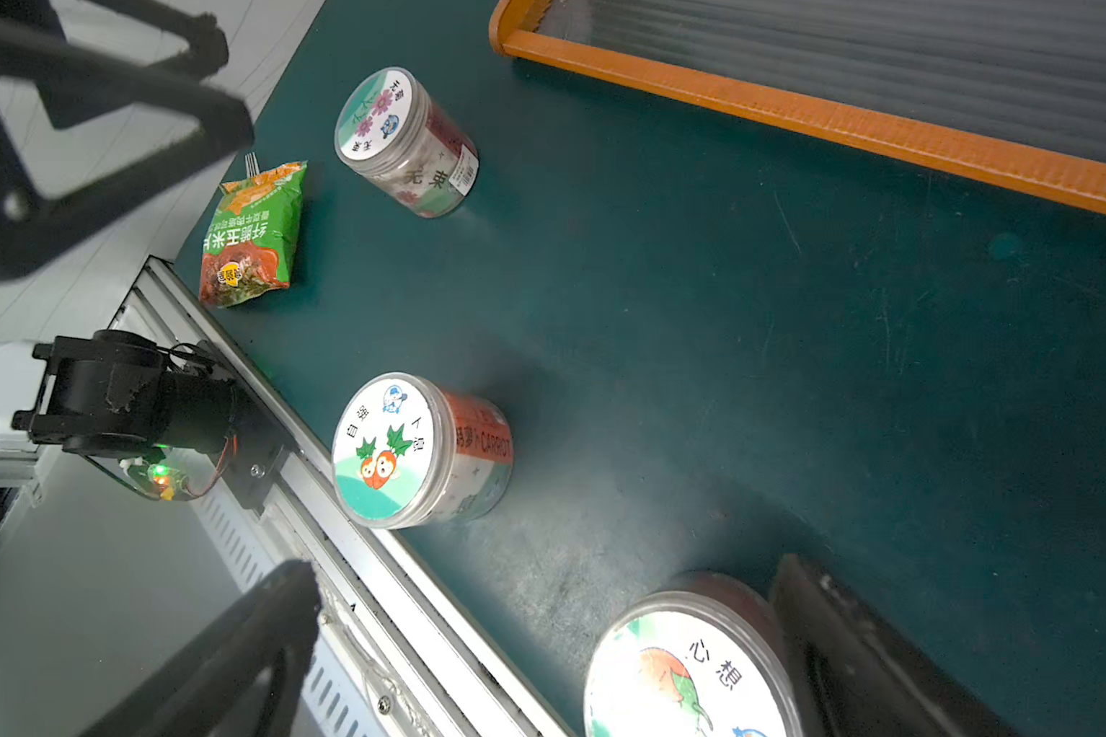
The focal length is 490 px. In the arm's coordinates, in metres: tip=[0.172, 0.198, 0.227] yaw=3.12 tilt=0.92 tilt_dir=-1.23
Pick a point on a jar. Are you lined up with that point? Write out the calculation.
Jar: pixel (399, 140)
Where the gripper would land if lowered straight down: (702, 548)
Offset right in the image ~ -0.177 m
Offset up in the image ~ 0.260 m
Image right, in the arm's axes = (cos(yaw), sin(yaw)) = (cos(3.12), sin(3.12)) = (-1.000, 0.022)
Image up, in the arm's axes = (-sin(yaw), cos(yaw)) = (-0.022, -1.000)
Move = offset right * image right + offset up * image up = -0.177 * (-1.000, 0.022) + 0.260 * (-0.022, -1.000) = (0.171, -0.264) m
Target = tip + move = (0.172, 0.198) + (0.171, -0.264) = (0.343, -0.066) m
Distance to move = sqrt(0.171**2 + (-0.264)**2) = 0.315 m
Lined up (within 0.02 m)? 0.315 >= 0.02, so no
